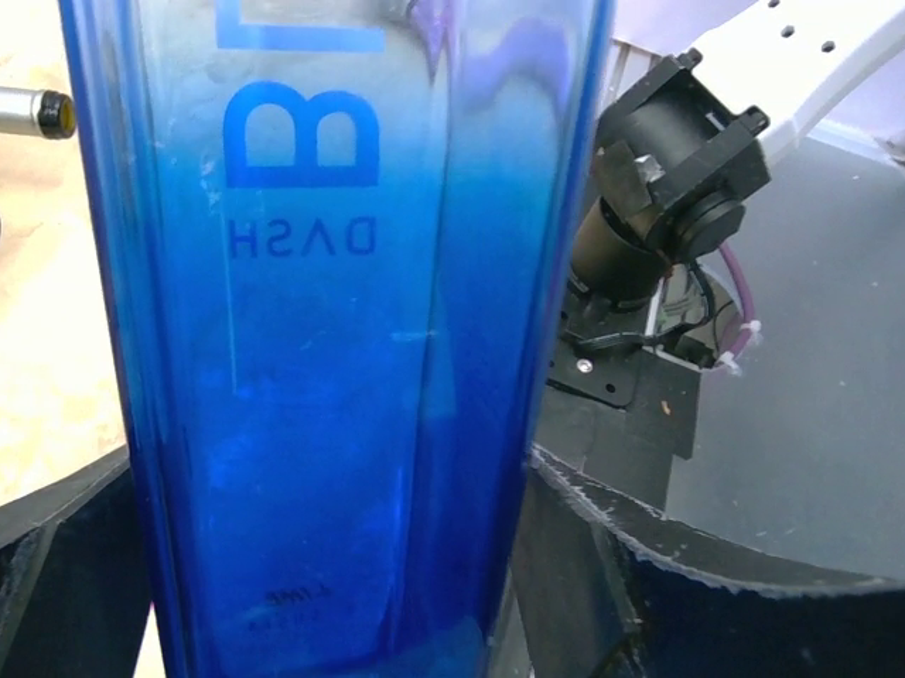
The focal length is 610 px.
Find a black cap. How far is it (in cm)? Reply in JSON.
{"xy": [55, 116], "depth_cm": 36.6}
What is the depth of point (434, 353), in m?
0.09
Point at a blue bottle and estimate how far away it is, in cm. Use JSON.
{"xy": [334, 141], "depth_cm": 7.4}
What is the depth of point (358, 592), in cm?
10.0
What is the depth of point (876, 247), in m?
0.48
